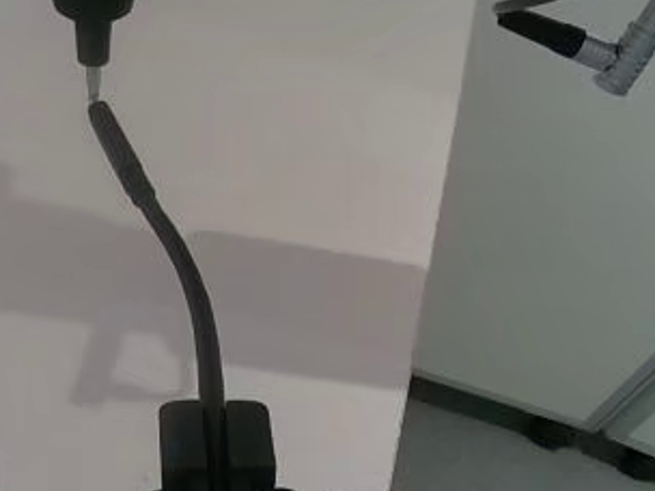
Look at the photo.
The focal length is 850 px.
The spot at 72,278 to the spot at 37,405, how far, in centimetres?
5.5 centimetres
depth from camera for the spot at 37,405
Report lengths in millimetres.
258 millimetres
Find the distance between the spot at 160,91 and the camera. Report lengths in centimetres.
38.4 centimetres
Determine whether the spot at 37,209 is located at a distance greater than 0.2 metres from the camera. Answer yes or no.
yes
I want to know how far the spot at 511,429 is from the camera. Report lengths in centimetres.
129.5 centimetres
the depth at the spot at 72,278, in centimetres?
29.7 centimetres
